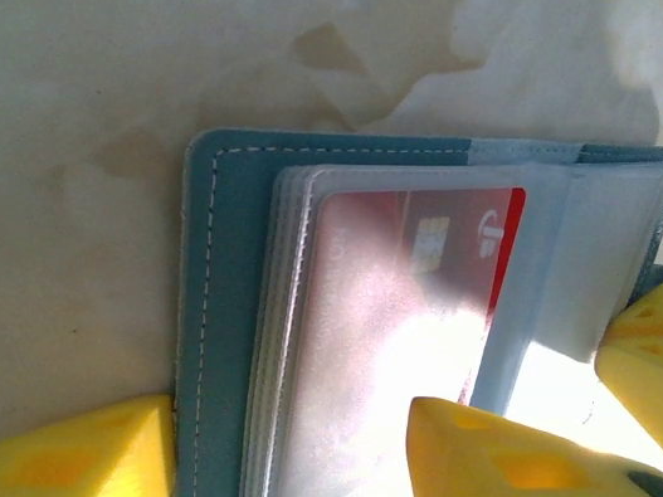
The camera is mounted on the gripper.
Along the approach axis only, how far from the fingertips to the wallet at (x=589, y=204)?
5.4 centimeters

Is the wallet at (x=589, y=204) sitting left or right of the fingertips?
Right

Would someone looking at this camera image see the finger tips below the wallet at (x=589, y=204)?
Yes

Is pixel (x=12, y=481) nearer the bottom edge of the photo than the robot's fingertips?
Yes

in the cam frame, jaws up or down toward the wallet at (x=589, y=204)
Up

